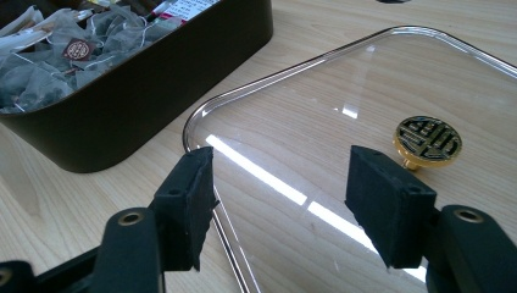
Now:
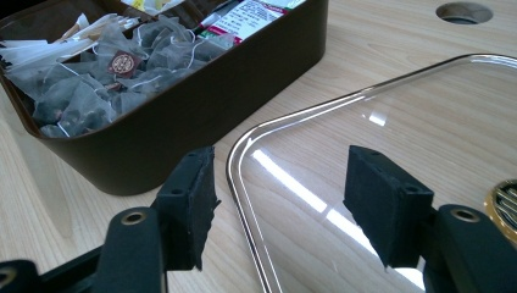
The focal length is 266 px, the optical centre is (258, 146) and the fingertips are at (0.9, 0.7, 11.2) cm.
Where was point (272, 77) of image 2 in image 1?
[222, 56]
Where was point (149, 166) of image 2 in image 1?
[109, 141]
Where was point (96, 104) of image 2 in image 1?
[53, 84]
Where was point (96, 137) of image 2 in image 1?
[54, 110]
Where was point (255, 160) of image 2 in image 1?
[210, 129]
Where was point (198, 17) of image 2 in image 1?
[150, 7]
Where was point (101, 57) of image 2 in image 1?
[56, 46]
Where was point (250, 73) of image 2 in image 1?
[199, 52]
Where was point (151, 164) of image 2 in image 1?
[111, 138]
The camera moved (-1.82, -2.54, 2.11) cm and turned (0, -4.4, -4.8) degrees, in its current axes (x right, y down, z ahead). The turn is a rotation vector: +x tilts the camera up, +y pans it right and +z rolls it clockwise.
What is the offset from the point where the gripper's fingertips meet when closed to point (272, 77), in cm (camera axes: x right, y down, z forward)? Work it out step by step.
Match in image 1: (222, 56)
Lens distortion: small
Corrected for the turn = (222, 56) rotated by (0, 4.4, 4.8) degrees = (250, 55)
Disparity in x = 250 - 272 = -22 px
Pixels from centre = 250 - 258 = -8 px
Depth = (focal length * move right - pixels from centre * move ahead) / disparity = (266 * (-1.82) - (-8) * 2.11) / (-22) = (-484.12 - (-16.88)) / (-22) = -467.24 / (-22) = 21.2 cm
Right of the camera = (x - centre x) * depth / focal length = (272 - 258) * 21.2 / 266 = 1.1 cm
Down from the camera = (y - centre y) * depth / focal length = (77 - 146) * 21.2 / 266 = -5.5 cm
Offset = (right, down, depth) - fingertips = (1.1, -5.5, 21.2) - (0.9, 0.7, 11.2) = (0.2, -6.2, 10.0) cm
If I closed now, would that point be between the fingertips? no
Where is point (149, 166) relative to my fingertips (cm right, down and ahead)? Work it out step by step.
Match in image 1: (109, 141)
Lens distortion: small
Corrected for the turn = (109, 141) rotated by (0, 4.4, 4.8) degrees = (136, 130)
Disparity in y = 130 - 166 = -36 px
Pixels from centre = 130 - 146 = -16 px
Depth = (focal length * move down - pixels from centre * move ahead) / disparity = (266 * (-2.54) - (-16) * 2.11) / (-36) = (-675.64 - (-33.76)) / (-36) = -641.88 / (-36) = 17.8 cm
Right of the camera = (x - centre x) * depth / focal length = (149 - 258) * 17.8 / 266 = -7.3 cm
Down from the camera = (y - centre y) * depth / focal length = (166 - 146) * 17.8 / 266 = 1.3 cm
Offset = (right, down, depth) - fingertips = (-7.3, 1.3, 17.8) - (0.9, 0.7, 11.2) = (-8.2, 0.6, 6.6) cm
If I closed now, would that point be between the fingertips? no
